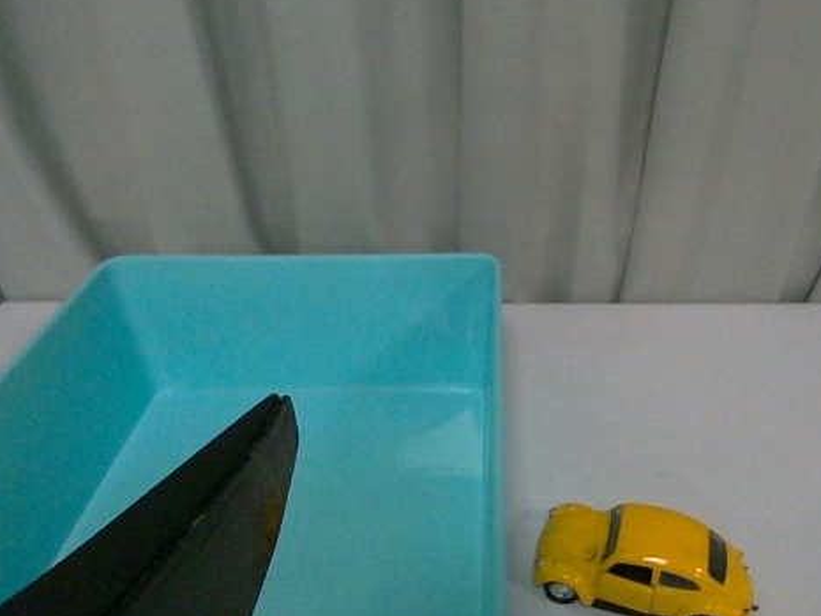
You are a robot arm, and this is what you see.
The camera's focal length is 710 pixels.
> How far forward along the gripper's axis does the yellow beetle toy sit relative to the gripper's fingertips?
That'd be 5.2 inches.
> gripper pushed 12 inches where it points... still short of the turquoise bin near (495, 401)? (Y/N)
N.
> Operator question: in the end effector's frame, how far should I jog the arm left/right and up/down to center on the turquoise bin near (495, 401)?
You'd move 0.5 inches to the left and 6.0 inches down.
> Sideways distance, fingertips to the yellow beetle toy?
Looks like 2.3 inches to the right.
